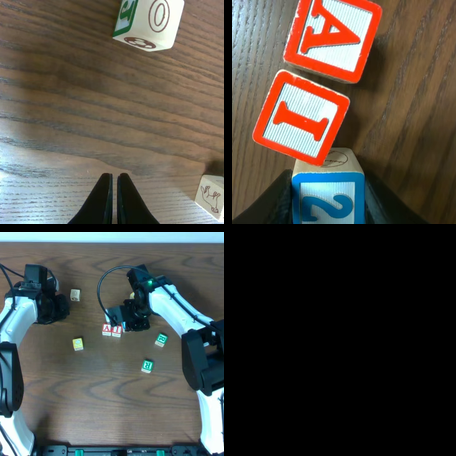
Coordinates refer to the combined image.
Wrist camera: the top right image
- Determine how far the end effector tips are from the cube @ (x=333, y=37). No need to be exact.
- Something like 7 cm.
